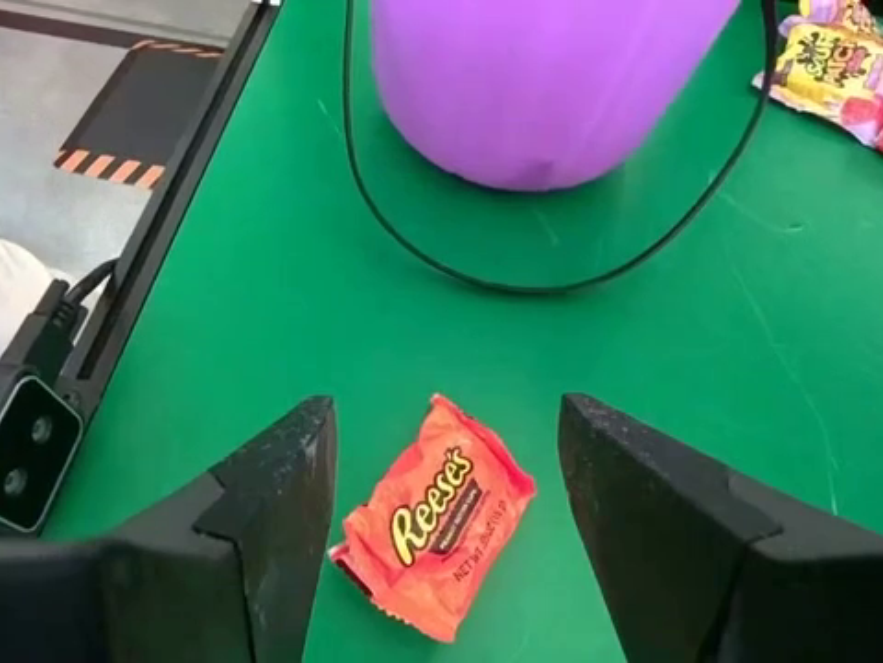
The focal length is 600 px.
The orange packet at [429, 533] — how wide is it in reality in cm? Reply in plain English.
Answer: That'd be about 4.7 cm.
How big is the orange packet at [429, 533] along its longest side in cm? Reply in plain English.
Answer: Around 7.5 cm, longest side.
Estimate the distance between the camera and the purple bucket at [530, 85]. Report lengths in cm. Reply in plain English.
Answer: Its depth is about 23.1 cm.
